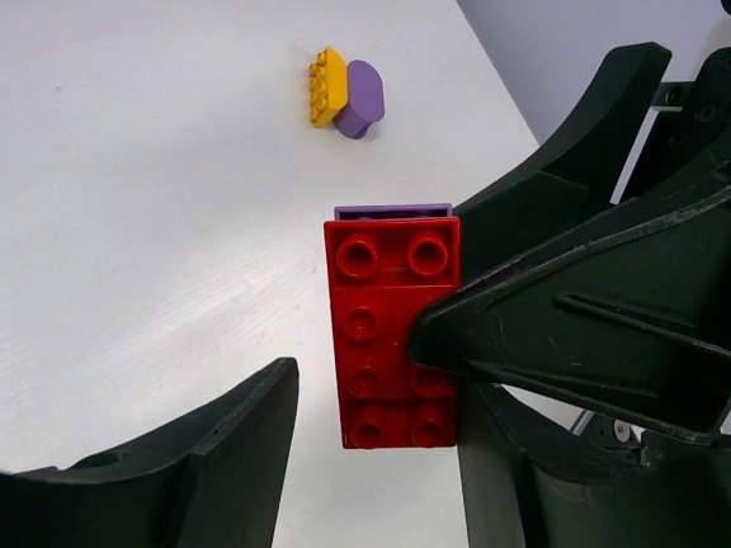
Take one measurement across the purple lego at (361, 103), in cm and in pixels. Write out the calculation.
Real size ≈ 6.9 cm
Edge pixels: (353, 138), (371, 66)
Size in the image = √((371 − 353)² + (138 − 66)²) = 74 px
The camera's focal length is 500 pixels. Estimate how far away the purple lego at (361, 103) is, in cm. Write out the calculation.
Distance from the camera = focal length × real size / size in the image = 500 × 6.9 / 74 = 46.6 cm
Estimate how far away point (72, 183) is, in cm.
31.9
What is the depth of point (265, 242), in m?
0.387
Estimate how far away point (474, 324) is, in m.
0.111
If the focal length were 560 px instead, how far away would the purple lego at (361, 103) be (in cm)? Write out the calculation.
Distance from the camera = focal length × real size / size in the image = 560 × 6.9 / 74 = 52.2 cm
